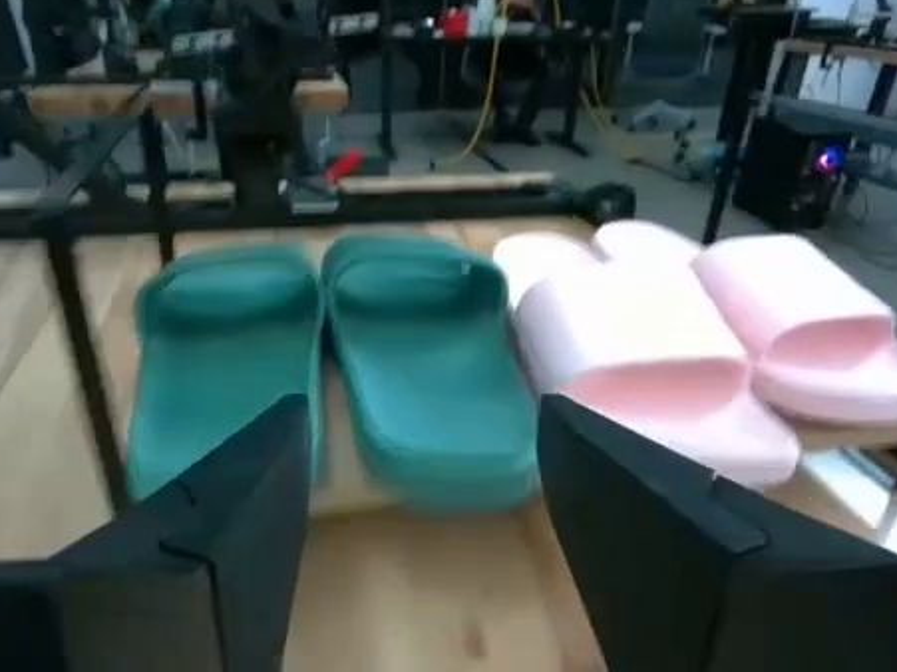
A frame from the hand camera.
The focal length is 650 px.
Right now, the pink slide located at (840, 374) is 12 inches from the gripper tips.
